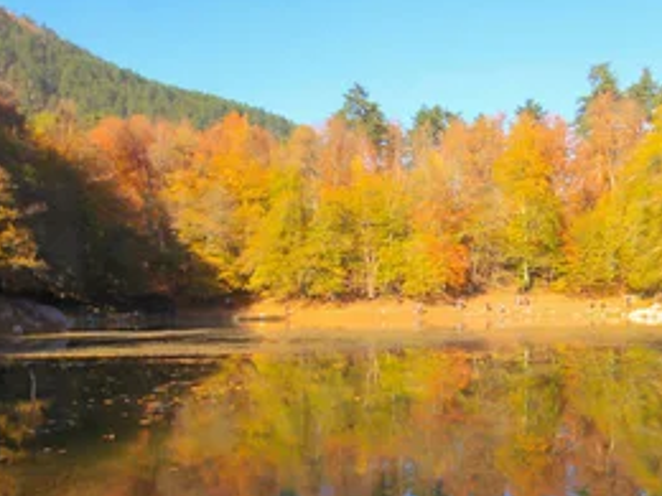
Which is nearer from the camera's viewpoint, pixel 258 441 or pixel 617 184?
pixel 258 441

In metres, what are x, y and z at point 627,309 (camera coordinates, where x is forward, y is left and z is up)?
(48.53, -20.01, -4.16)

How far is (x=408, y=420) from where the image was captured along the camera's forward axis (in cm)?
1355

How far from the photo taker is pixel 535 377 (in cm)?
1978

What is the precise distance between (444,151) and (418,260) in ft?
61.8

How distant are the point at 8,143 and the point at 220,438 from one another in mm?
41007

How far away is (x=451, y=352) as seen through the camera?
29475 mm

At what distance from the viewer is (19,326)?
45.3 meters

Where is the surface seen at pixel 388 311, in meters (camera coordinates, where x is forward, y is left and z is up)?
(55.14, -4.37, -4.87)

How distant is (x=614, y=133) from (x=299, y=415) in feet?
195

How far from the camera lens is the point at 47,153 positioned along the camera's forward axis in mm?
54342

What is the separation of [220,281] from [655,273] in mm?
34378

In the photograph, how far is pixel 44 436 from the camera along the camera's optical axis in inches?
504

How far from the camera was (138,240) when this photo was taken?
59054 mm

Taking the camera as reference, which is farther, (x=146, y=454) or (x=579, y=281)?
(x=579, y=281)

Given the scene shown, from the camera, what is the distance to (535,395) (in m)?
16.3

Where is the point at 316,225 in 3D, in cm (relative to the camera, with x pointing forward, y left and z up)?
(5957, 94, 159)

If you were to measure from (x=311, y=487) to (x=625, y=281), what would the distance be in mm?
48654

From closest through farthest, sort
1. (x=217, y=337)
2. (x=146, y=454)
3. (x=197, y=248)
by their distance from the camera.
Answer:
(x=146, y=454) < (x=217, y=337) < (x=197, y=248)

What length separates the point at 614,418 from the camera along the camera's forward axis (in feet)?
42.4

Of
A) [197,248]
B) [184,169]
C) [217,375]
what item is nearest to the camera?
[217,375]

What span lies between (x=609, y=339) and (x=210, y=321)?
110 ft

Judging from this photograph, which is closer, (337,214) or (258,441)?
(258,441)
